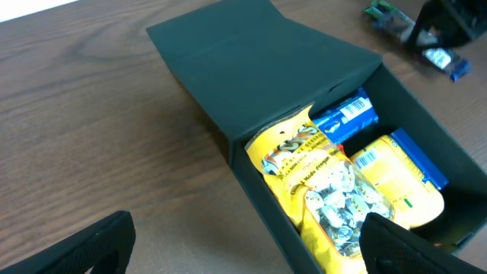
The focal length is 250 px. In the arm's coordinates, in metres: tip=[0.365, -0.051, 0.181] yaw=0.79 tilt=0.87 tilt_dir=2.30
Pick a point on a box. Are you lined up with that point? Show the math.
Box: pixel (257, 65)
Where the gripper would land if lowered vertically: (229, 237)
Offset right in the picture ≈ 0.026 m
Offset up in the picture ≈ 0.192 m
Picture right, in the arm's axes = (cos(yaw), sin(yaw)) = (cos(0.79), sin(0.79)) = (0.704, 0.710)
Picture up, in the arm's axes = (-sin(yaw), cos(yaw)) = (-0.710, 0.704)
Move = offset right × picture right + offset up × picture up = 0.026 × (0.704, 0.710) + 0.192 × (-0.710, 0.704) = (-0.118, 0.154) m
Target = tip + move = (0.365, -0.051) + (-0.118, 0.154) = (0.247, 0.103) m
Distance to move = √((-0.118)² + 0.154²) = 0.194 m
Lined up (within 0.02 m)? 0.194 ≥ 0.02, so no
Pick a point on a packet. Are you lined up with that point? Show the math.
Packet: pixel (389, 168)
Where the gripper would land if lowered vertically: (229, 237)
Offset right in the picture ≈ 0.164 m
Offset up in the picture ≈ 0.067 m
Picture right, in the arm's axes = (cos(yaw), sin(yaw)) = (cos(0.79), sin(0.79)) = (0.704, 0.710)
Picture up, in the arm's axes = (-sin(yaw), cos(yaw)) = (-0.710, 0.704)
Move = offset right × picture right + offset up × picture up = 0.164 × (0.704, 0.710) + 0.067 × (-0.710, 0.704) = (0.068, 0.164) m
Target = tip + move = (0.365, -0.051) + (0.068, 0.164) = (0.433, 0.113) m
Distance to move = √(0.068² + 0.164²) = 0.178 m
Lined up (within 0.02 m)? 0.178 ≥ 0.02, so no
